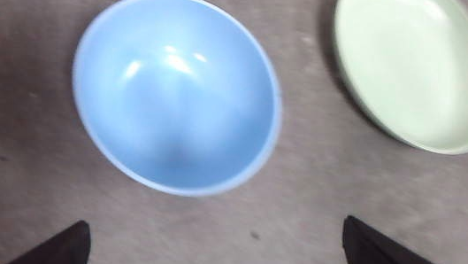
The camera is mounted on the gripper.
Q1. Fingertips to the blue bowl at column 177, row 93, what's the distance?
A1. 0.19 metres.

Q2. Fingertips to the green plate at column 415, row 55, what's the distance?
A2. 0.38 metres.

